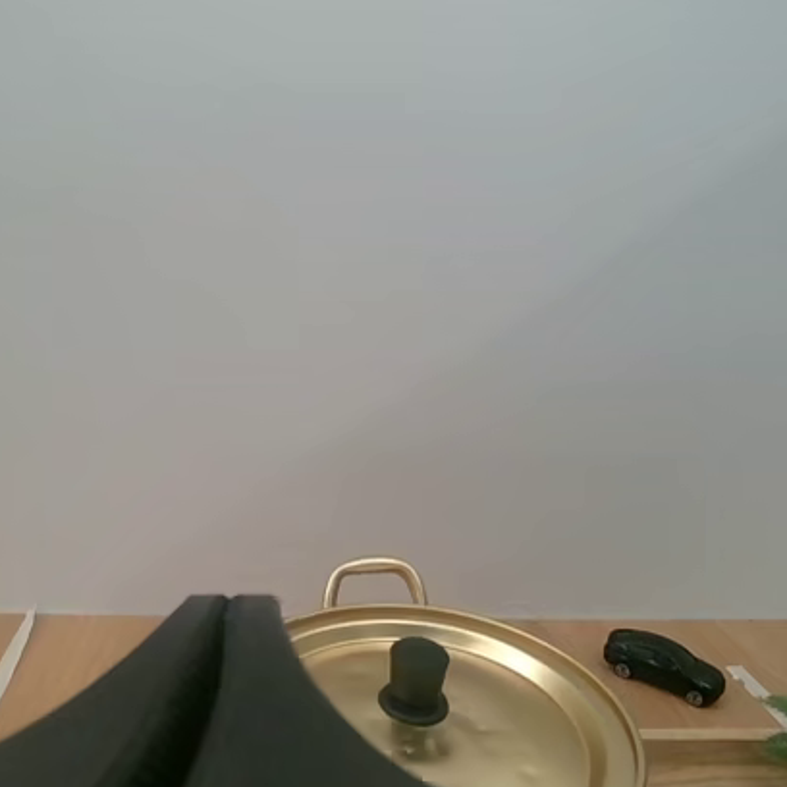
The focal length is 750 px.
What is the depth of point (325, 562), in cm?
50.3
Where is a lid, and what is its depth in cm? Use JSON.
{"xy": [494, 716], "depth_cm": 29.8}
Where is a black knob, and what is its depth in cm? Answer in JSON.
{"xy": [411, 701], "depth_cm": 29.0}
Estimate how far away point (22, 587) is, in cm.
49.9
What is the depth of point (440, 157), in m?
0.430
